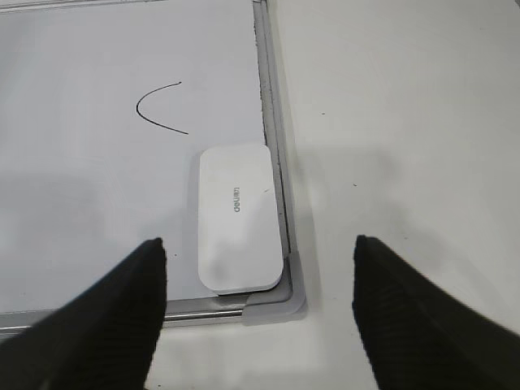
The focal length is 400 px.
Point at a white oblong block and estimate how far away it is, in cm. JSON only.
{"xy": [238, 218], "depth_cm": 31.5}
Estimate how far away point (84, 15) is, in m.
0.527
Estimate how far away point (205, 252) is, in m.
0.305
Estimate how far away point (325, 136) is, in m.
0.411
